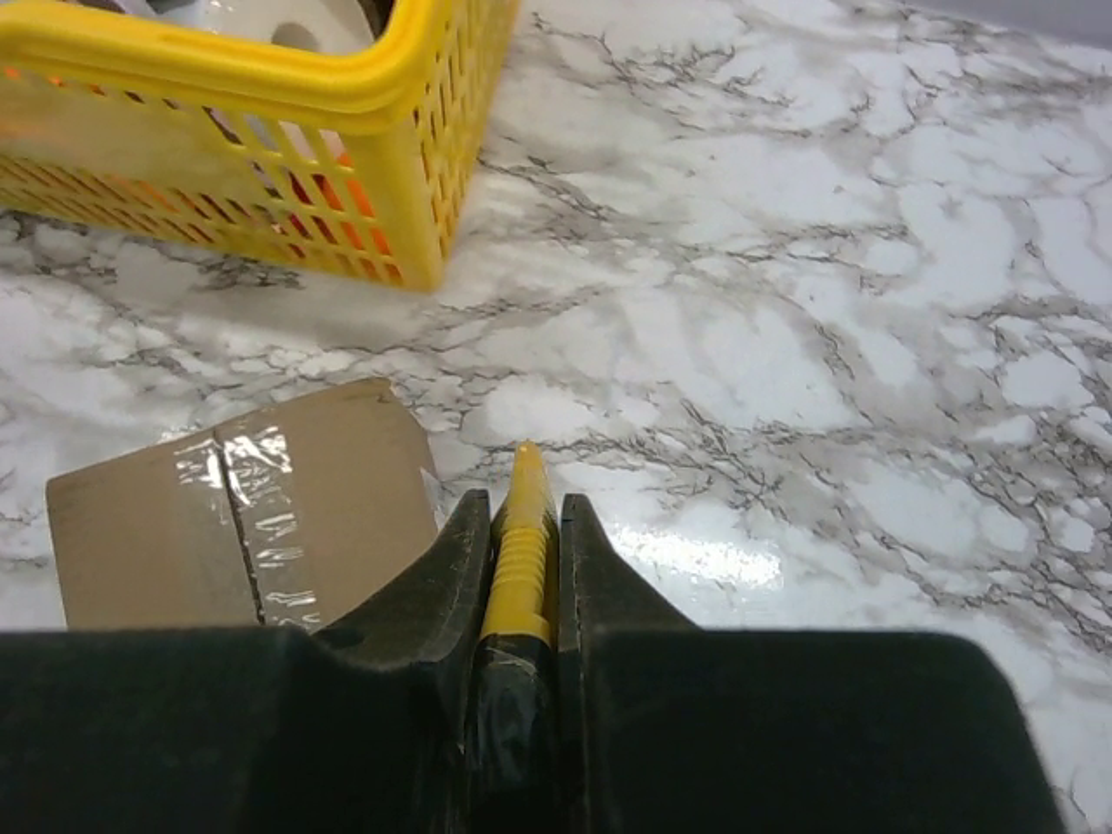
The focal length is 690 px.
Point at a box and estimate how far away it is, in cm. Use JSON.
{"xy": [275, 516], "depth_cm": 30.6}
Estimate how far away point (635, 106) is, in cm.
47.9
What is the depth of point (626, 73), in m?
0.49
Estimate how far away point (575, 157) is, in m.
0.47
